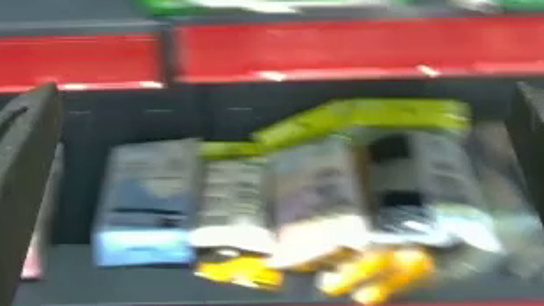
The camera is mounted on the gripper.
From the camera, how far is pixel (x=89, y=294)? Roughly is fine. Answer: 29 in
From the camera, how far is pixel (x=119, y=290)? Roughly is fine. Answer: 29 in
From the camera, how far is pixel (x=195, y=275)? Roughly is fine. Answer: 30 in
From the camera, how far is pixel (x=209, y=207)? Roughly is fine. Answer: 30 in
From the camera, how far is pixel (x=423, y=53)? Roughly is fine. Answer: 17 in
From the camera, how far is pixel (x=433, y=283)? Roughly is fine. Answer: 28 in
